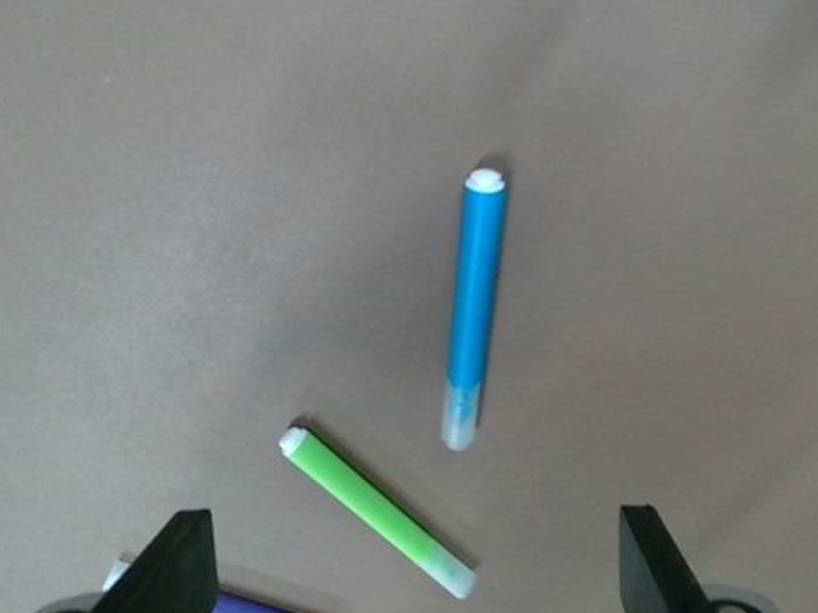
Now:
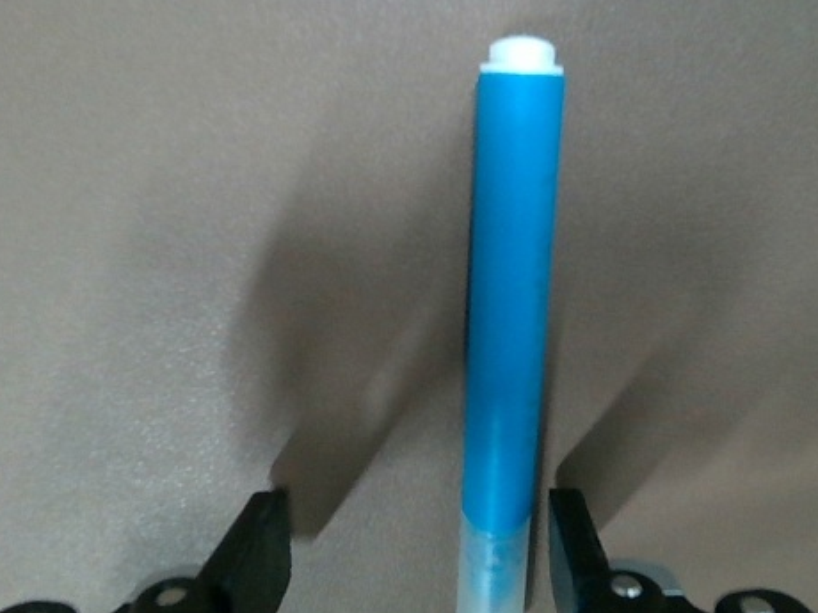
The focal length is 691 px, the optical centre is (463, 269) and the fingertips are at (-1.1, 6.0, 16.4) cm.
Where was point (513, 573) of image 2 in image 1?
[470, 406]
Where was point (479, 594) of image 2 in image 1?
[453, 417]
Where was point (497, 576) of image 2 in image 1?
[462, 408]
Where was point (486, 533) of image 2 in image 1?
[458, 388]
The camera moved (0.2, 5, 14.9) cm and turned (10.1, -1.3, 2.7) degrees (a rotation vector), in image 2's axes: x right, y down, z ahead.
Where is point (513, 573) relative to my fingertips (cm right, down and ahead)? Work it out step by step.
Match in image 1: (470, 406)
Lens distortion: small
With the camera's turn undone = (470, 406) rotated by (-10.1, 1.3, -2.7) degrees = (496, 538)
Shift in y = 538 - 573 = -35 px
Pixels from centre = 538 - 269 = 269 px
Depth = (focal length * move down - pixels from centre * move ahead) / shift = (691 * 5 - 269 * 14.9) / (-35) = (3455 - 4008.1) / (-35) = -553.1 / (-35) = 15.8 cm
Right of the camera = (x - centre x) * depth / focal length = (513 - 463) * 15.8 / 691 = 1.1 cm
Down from the camera = (y - centre y) * depth / focal length = (573 - 269) * 15.8 / 691 = 7.0 cm
From the fingertips = (right, down, depth) - fingertips = (1.1, 7.0, 15.8) - (-1.1, 6.0, 16.4) = (2.2, 1.0, -0.6) cm
Between the fingers? maybe
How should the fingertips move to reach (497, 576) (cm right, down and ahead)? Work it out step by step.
Match in image 1: (462, 408)
Lens distortion: small
With the camera's turn undone = (462, 408) rotated by (-10.1, 1.3, -2.7) degrees = (488, 540)
Shift in y = 540 - 576 = -36 px
Pixels from centre = 540 - 269 = 271 px
Depth = (focal length * move down - pixels from centre * move ahead) / shift = (691 * 5 - 271 * 14.9) / (-36) = (3455 - 4037.9) / (-36) = -582.9 / (-36) = 16.2 cm
Right of the camera = (x - centre x) * depth / focal length = (497 - 463) * 16.2 / 691 = 0.8 cm
Down from the camera = (y - centre y) * depth / focal length = (576 - 269) * 16.2 / 691 = 7.2 cm
From the fingertips = (right, down, depth) - fingertips = (0.8, 7.2, 16.2) - (-1.1, 6.0, 16.4) = (1.9, 1.2, -0.2) cm
Between the fingers? maybe
